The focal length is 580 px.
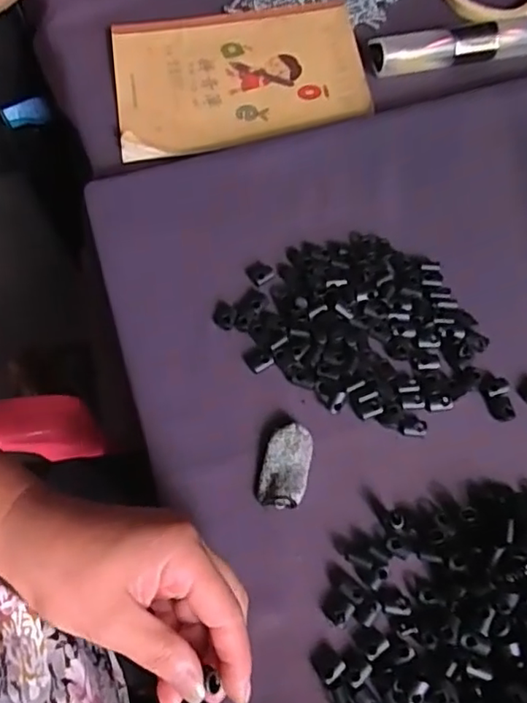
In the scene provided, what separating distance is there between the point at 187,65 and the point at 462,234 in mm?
281

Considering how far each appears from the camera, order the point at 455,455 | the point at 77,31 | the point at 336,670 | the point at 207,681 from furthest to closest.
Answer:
the point at 77,31
the point at 455,455
the point at 336,670
the point at 207,681

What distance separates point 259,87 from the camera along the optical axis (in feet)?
1.728

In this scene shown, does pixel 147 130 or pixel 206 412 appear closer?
pixel 206 412

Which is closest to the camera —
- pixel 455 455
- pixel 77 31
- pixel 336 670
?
pixel 336 670

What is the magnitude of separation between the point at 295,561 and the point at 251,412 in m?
0.096

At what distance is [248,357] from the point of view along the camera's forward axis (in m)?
0.386

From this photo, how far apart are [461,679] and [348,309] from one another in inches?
8.94

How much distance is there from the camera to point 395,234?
42.9 cm

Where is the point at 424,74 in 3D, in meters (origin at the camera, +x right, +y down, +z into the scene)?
(0.138, -0.238, 0.542)

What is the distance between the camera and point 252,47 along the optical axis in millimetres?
537

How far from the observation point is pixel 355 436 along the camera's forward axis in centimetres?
36.4

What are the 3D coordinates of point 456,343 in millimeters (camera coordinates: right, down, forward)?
(125, -4, 394)

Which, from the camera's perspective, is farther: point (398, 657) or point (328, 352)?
point (328, 352)

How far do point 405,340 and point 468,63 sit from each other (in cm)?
29.2

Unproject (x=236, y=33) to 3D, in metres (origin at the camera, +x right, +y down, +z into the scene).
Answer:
(-0.026, -0.281, 0.548)

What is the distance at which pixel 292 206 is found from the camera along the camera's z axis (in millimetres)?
441

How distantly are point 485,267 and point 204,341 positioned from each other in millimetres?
200

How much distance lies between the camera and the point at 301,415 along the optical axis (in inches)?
14.56

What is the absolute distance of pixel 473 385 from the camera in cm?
38.1

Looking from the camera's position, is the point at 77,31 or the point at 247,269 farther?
the point at 77,31

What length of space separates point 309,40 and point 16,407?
16.12 inches

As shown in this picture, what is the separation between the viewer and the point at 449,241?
1.394ft
